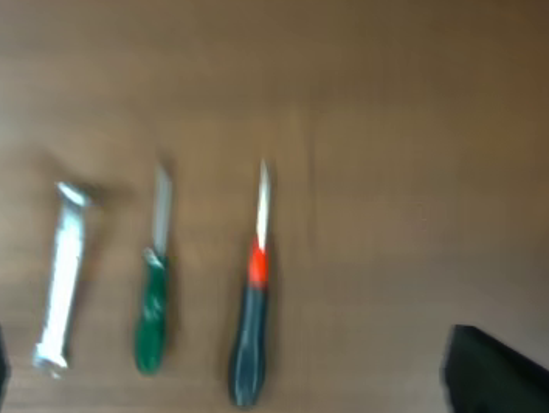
Spatially speaking, is the red screwdriver near (247, 374) on the right-hand side of the gripper? Yes or no?
Yes.

where is the green screwdriver near (151, 336) relative to the red screwdriver near (247, 374) in camera left/right, up/down, forward/back terms? [cm] No need to be exact. Positive means right and down and forward.
[-6, -2, 0]

